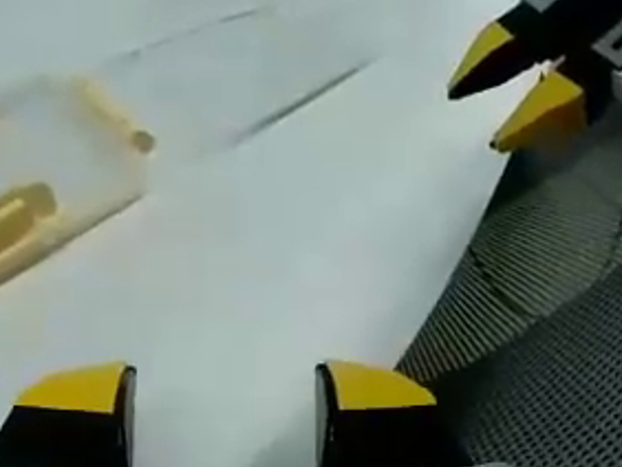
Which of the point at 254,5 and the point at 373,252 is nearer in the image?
the point at 373,252

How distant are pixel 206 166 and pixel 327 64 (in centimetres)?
15.4

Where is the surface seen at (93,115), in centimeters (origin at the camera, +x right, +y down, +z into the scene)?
(-12.1, -6.4, 23.6)

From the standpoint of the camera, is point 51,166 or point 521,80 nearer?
point 51,166

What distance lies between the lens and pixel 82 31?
0.288m

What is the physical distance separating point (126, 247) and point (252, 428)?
3.69 inches

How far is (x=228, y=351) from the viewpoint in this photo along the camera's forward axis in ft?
0.581

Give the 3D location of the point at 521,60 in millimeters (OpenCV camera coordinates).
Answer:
(120, -89, 228)

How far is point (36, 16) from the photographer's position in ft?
0.939

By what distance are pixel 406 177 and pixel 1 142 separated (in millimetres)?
233

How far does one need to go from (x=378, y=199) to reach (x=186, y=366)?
0.459 ft

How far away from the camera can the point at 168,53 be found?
0.296 meters

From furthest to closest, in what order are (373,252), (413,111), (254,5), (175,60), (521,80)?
1. (521,80)
2. (254,5)
3. (413,111)
4. (175,60)
5. (373,252)

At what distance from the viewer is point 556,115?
0.182 metres

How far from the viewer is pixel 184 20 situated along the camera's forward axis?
33.0 centimetres

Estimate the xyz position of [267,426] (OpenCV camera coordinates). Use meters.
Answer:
(-0.014, 0.072, 0.162)

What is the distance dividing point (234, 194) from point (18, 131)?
0.125 meters

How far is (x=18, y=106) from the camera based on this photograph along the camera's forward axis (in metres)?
0.224

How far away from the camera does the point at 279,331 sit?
18.9 centimetres

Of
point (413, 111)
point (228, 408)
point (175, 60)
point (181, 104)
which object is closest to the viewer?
point (228, 408)

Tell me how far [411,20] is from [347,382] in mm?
438

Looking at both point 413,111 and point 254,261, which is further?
point 413,111

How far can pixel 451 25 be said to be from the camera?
47.2 cm
